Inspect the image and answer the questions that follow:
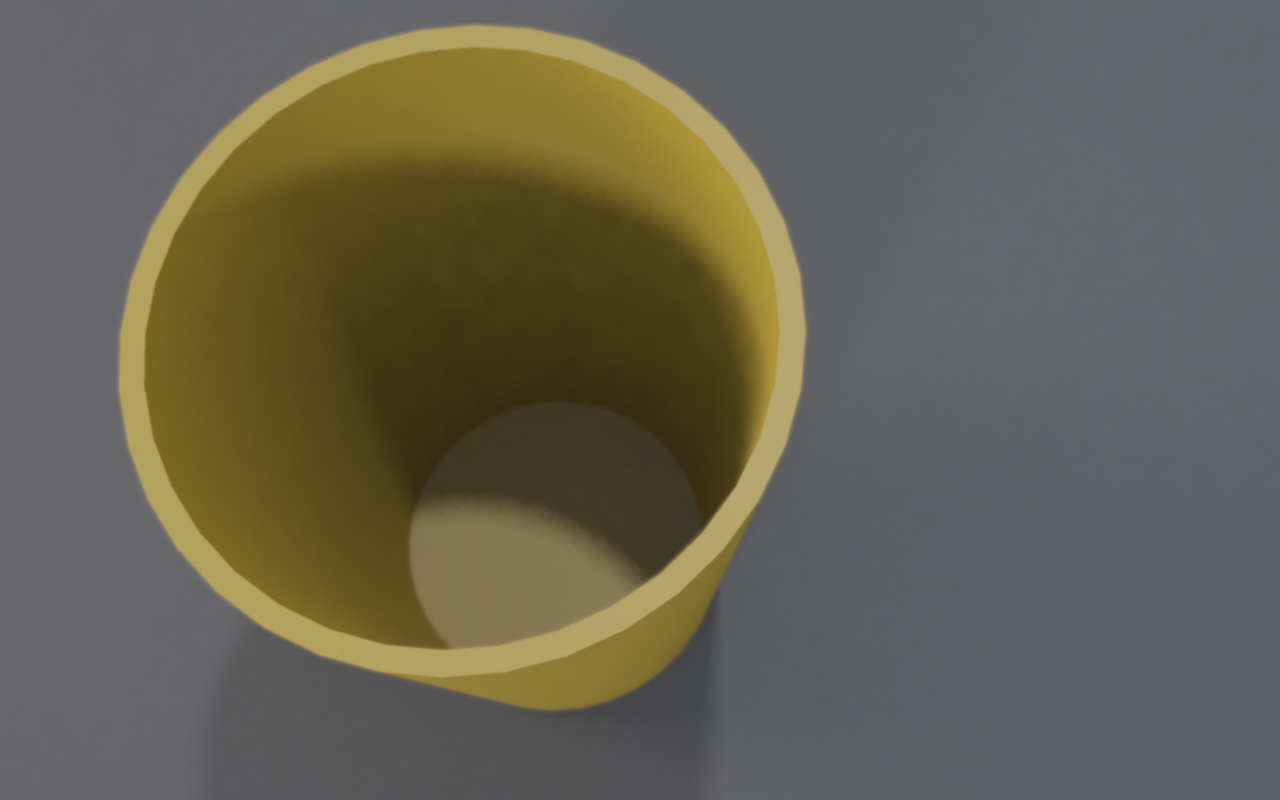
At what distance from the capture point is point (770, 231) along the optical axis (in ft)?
0.70

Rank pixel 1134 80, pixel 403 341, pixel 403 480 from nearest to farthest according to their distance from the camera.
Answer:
1. pixel 403 341
2. pixel 403 480
3. pixel 1134 80

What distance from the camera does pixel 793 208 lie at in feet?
1.09

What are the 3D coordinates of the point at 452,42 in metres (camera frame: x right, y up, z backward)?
(-0.023, 0.044, -0.223)

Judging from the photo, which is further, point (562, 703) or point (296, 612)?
point (562, 703)

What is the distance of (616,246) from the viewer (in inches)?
10.23

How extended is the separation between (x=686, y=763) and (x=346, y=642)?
0.373 feet

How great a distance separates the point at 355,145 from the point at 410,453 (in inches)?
3.18

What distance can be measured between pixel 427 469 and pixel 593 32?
92mm

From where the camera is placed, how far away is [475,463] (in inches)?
12.43

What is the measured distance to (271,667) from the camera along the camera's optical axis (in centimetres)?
31.1

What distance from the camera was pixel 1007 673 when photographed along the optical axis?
0.993ft

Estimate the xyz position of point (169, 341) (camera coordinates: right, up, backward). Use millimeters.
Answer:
(-57, 7, -220)

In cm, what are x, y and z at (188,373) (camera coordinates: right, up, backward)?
(-5.6, 0.3, -22.5)

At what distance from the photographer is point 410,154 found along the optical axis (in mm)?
242

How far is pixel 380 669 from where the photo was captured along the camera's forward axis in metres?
0.20

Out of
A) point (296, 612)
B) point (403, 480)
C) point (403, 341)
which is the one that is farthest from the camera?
point (403, 480)

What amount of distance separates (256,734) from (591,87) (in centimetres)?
14.0

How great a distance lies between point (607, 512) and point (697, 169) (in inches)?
3.97

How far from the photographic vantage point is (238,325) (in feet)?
0.78

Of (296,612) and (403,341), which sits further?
(403,341)

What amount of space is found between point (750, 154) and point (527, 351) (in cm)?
6.5
